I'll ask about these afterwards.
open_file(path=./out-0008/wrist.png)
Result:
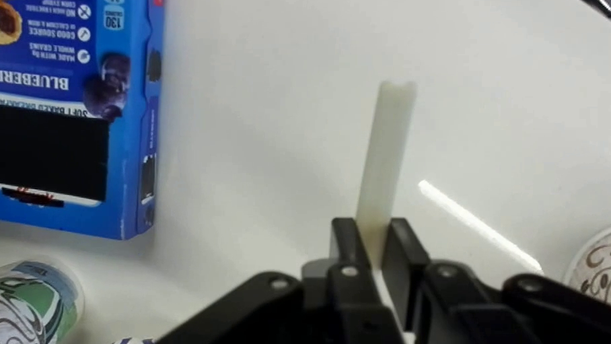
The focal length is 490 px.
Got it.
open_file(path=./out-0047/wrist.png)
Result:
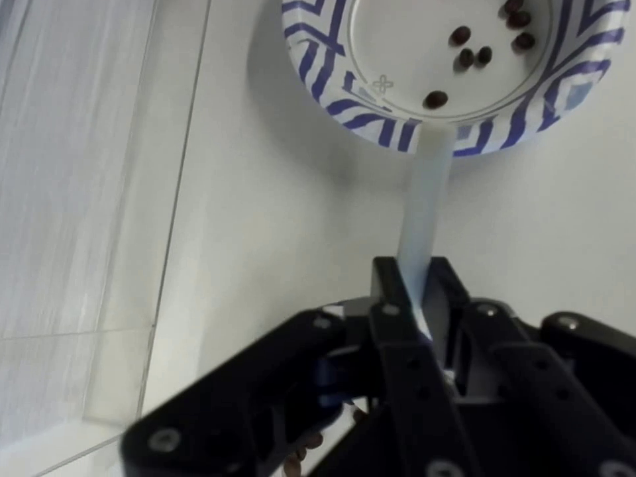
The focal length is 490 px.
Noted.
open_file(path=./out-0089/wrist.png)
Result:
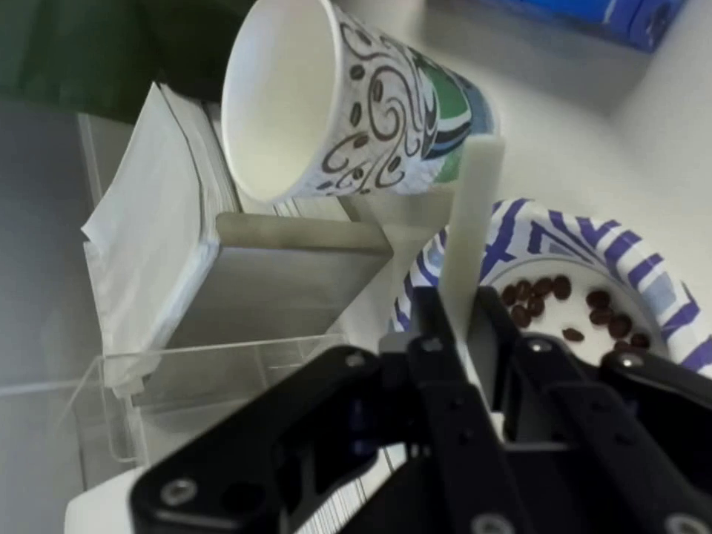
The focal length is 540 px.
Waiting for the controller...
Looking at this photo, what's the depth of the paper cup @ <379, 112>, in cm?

The paper cup @ <379, 112> sits about 21.1 cm away.

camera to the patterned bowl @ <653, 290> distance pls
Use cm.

I'd estimate 18.6 cm.

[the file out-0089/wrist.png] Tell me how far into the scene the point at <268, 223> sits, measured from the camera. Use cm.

About 28.7 cm.

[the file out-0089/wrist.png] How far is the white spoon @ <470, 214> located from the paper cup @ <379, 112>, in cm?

Roughly 7.1 cm.

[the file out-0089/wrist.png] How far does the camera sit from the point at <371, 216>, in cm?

Around 35.0 cm.

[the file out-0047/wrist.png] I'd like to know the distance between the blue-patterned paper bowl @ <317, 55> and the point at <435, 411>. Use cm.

My estimate is 19.1 cm.

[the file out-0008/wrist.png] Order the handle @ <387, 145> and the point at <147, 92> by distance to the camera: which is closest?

The handle @ <387, 145> is closest.

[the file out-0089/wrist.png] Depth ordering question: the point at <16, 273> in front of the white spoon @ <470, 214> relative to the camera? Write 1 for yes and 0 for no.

0

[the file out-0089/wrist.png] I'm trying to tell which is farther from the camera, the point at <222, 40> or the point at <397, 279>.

It's the point at <222, 40>.

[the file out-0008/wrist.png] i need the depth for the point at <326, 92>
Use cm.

Its depth is about 29.4 cm.

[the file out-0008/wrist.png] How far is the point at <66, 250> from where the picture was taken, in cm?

Its depth is about 33.4 cm.

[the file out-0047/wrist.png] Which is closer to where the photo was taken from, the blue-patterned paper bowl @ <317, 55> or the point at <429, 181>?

The closer one is the point at <429, 181>.

